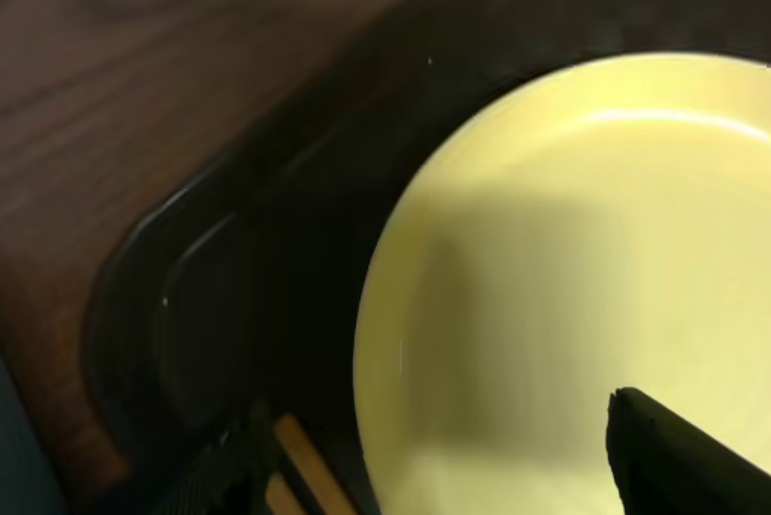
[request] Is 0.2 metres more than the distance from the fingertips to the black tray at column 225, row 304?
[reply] Yep.
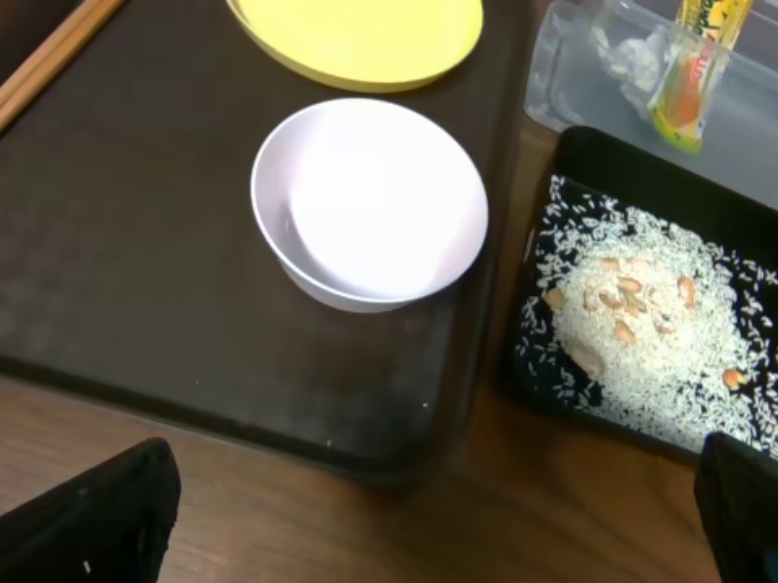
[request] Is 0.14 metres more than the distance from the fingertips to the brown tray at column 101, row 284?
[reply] Nope.
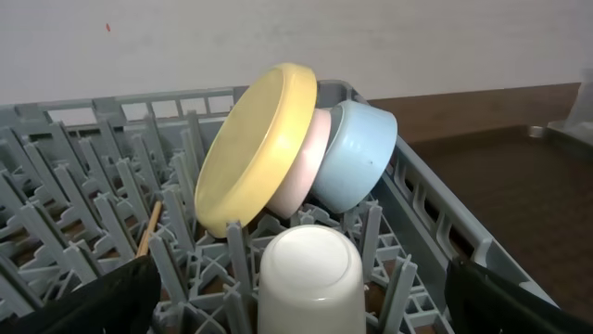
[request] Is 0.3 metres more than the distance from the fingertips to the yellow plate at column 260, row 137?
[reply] Yep.
